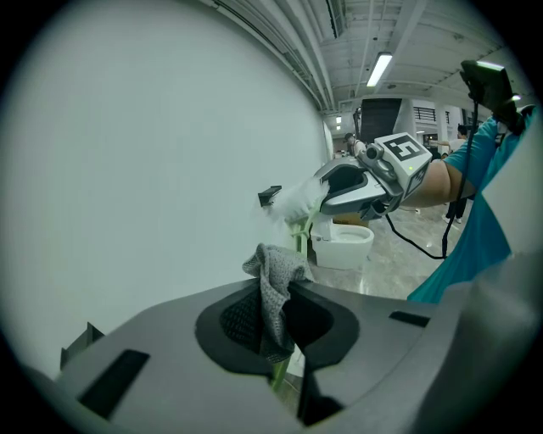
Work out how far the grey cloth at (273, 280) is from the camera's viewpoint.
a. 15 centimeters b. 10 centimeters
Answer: b.
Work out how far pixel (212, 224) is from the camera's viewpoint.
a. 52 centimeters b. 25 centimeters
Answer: a.
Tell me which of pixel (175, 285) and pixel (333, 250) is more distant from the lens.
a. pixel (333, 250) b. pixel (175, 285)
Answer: a.
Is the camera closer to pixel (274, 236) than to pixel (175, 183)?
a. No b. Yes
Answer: a.
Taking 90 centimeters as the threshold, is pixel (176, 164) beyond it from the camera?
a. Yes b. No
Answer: b.
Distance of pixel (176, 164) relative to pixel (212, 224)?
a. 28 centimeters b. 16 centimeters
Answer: a.
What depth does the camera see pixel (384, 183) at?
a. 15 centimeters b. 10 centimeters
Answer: a.
